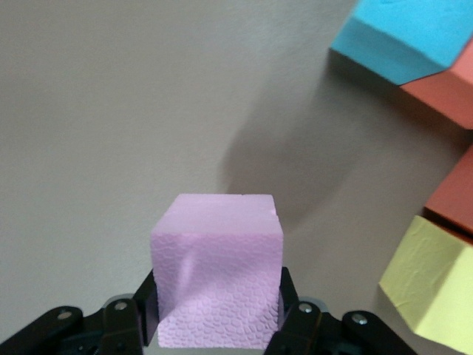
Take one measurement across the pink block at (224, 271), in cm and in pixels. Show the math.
Physical size ≈ 5.6 cm
Edges: (154, 270), (280, 272)
Size in the image = √((280 − 154)² + (272 − 270)²) = 126 px
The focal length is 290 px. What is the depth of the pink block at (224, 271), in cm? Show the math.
Distance = focal length × physical size / size in the image = 290 × 5.6 / 126 = 12.9 cm
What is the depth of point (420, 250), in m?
0.202
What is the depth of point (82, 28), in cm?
22.4
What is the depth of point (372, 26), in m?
0.151
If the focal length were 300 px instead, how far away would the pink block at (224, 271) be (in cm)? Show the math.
Distance = focal length × physical size / size in the image = 300 × 5.6 / 126 = 13.3 cm
